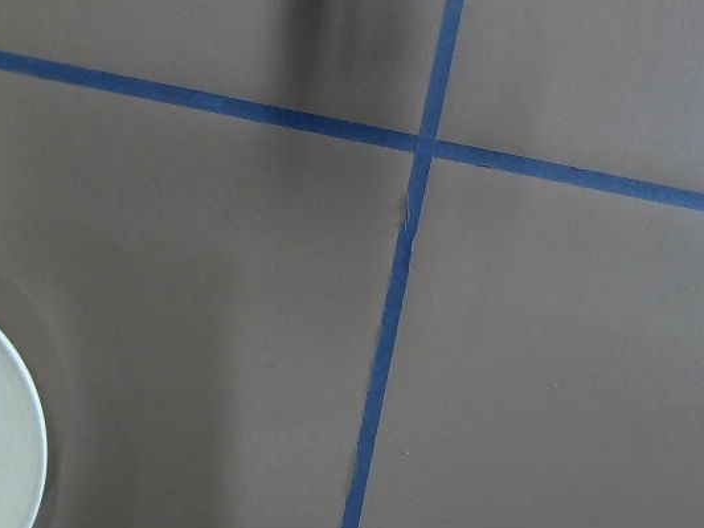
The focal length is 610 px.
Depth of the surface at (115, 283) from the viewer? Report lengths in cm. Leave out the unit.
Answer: 34.3
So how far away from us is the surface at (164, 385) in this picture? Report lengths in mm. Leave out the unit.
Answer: 349
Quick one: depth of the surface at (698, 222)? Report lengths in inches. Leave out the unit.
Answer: 14.2
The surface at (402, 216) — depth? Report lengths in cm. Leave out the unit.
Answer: 34.9
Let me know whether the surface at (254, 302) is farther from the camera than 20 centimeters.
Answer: yes
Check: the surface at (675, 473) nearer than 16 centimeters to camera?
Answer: no
